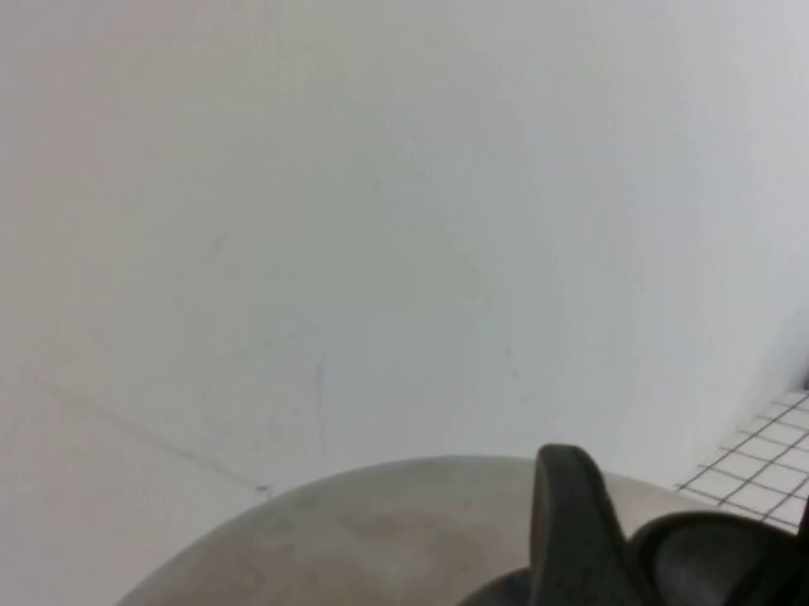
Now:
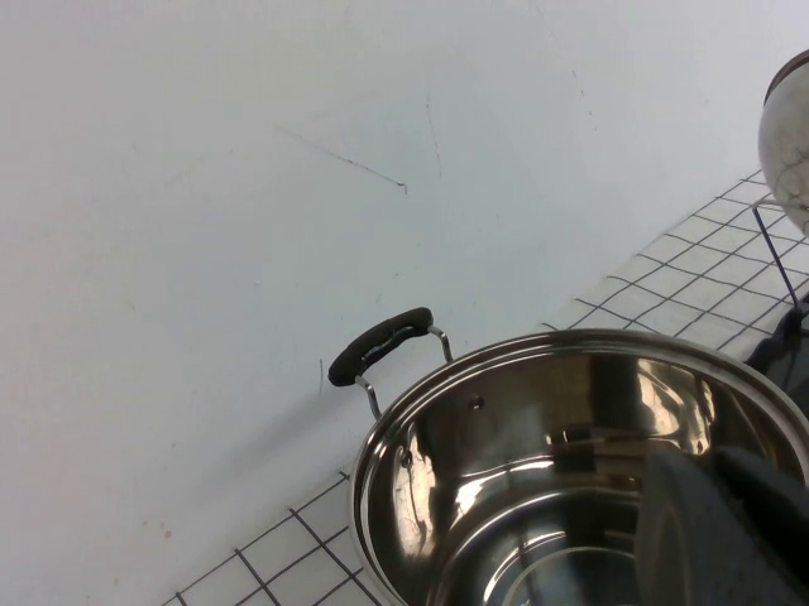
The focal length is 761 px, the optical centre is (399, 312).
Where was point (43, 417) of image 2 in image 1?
out of view
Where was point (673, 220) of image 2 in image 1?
hidden
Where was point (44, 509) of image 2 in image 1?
out of view
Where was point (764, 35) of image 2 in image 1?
[713, 328]
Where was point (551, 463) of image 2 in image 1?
out of view
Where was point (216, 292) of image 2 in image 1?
out of view
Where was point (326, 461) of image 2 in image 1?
out of view
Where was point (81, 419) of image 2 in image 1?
out of view
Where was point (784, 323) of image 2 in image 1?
out of view
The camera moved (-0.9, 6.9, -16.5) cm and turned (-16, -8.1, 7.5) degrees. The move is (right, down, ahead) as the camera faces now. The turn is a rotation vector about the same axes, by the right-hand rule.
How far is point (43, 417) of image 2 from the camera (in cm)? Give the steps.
Match in image 1: out of view, so can't triangulate
Depth ≈ 45.3 cm
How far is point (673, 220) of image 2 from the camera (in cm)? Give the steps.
Match in image 1: hidden, so can't triangulate
Depth ≈ 80.0 cm
